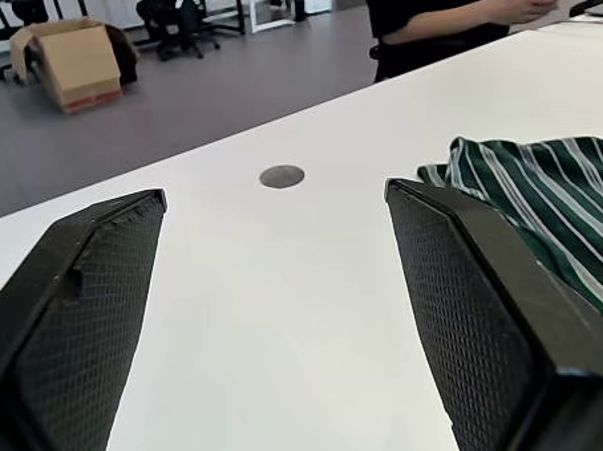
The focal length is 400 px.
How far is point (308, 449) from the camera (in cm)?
22.5
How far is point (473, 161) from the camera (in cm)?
40.5
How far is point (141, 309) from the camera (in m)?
0.089
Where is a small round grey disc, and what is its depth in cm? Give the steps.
Pixel: (282, 175)
Edges: (258, 179), (304, 174)
Span in pixels = √((304 - 258)² + (179 - 174)²) = 46 px
Physical span ≈ 5.5 cm
Depth = focal length × physical span / span in pixels = 400 × 5.5 / 46 = 47.8 cm
